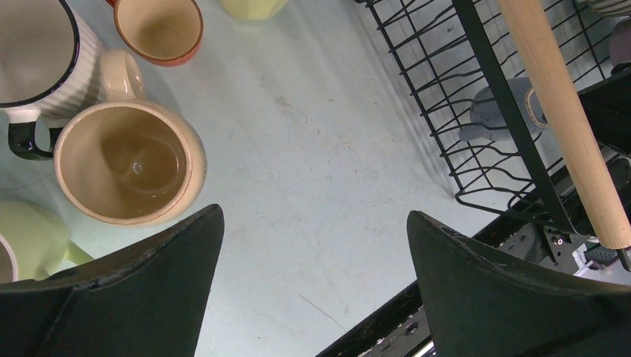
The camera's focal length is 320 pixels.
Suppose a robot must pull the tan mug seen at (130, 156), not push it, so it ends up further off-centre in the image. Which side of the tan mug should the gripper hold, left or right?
left
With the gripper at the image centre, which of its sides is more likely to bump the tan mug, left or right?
left
